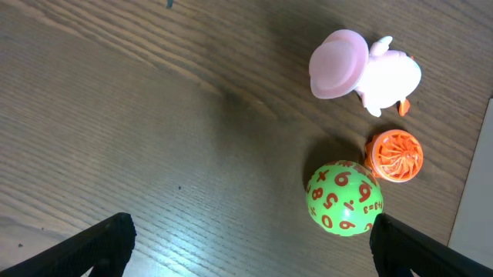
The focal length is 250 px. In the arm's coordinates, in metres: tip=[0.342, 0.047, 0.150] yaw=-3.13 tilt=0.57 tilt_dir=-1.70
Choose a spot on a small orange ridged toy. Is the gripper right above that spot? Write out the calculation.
Small orange ridged toy: pixel (394, 150)
Where the gripper would land: (232, 189)
Gap right in the picture ~ 0.157 m
Gap up in the picture ~ 0.040 m
Picture right, in the arm's axes = (cos(yaw), sin(yaw)) = (cos(-3.13), sin(-3.13)) = (-1.000, -0.012)
Picture up, in the arm's axes = (-sin(yaw), cos(yaw)) = (0.012, -1.000)
Move = gap right * picture right + gap up * picture up = 0.157 * (-1.000, -0.012) + 0.040 * (0.012, -1.000) = (-0.157, -0.042) m
Target = tip + move = (0.342, 0.047) + (-0.157, -0.042) = (0.185, 0.005) m
Length of the move = sqrt((-0.157)**2 + (-0.042)**2) = 0.163 m
Lined up (within 0.02 m)? 0.163 >= 0.02, so no
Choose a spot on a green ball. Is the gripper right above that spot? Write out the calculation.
Green ball: pixel (344, 198)
Where the gripper would land: (232, 189)
Gap right in the picture ~ 0.087 m
Gap up in the picture ~ -0.002 m
Picture right, in the arm's axes = (cos(yaw), sin(yaw)) = (cos(-3.13), sin(-3.13)) = (-1.000, -0.012)
Picture up, in the arm's axes = (-sin(yaw), cos(yaw)) = (0.012, -1.000)
Move = gap right * picture right + gap up * picture up = 0.087 * (-1.000, -0.012) + (-0.002) * (0.012, -1.000) = (-0.087, 0.001) m
Target = tip + move = (0.342, 0.047) + (-0.087, 0.001) = (0.255, 0.048) m
Length of the move = sqrt((-0.087)**2 + 0.001**2) = 0.087 m
Lined up (within 0.02 m)? 0.087 >= 0.02, so no
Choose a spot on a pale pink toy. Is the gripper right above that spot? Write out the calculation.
Pale pink toy: pixel (379, 72)
Where the gripper would land: (232, 189)
Gap right in the picture ~ 0.136 m
Gap up in the picture ~ 0.112 m
Picture right, in the arm's axes = (cos(yaw), sin(yaw)) = (cos(-3.13), sin(-3.13)) = (-1.000, -0.012)
Picture up, in the arm's axes = (-sin(yaw), cos(yaw)) = (0.012, -1.000)
Move = gap right * picture right + gap up * picture up = 0.136 * (-1.000, -0.012) + 0.112 * (0.012, -1.000) = (-0.135, -0.114) m
Target = tip + move = (0.342, 0.047) + (-0.135, -0.114) = (0.207, -0.067) m
Length of the move = sqrt((-0.135)**2 + (-0.114)**2) = 0.177 m
Lined up (within 0.02 m)? 0.177 >= 0.02, so no
